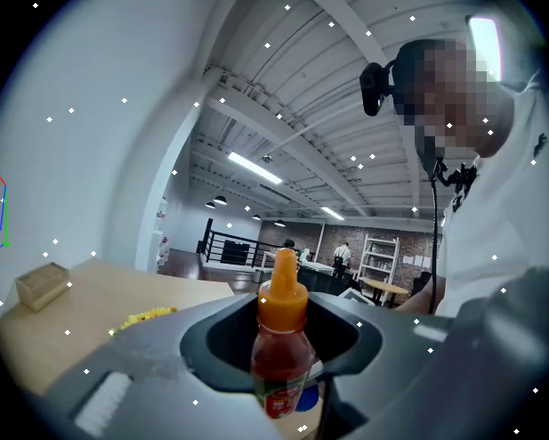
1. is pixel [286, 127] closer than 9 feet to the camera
yes
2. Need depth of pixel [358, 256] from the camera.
13.3 feet
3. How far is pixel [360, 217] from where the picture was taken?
13.5 feet
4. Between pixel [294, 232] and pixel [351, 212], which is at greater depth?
pixel [294, 232]
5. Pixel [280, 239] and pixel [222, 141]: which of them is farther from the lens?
pixel [280, 239]
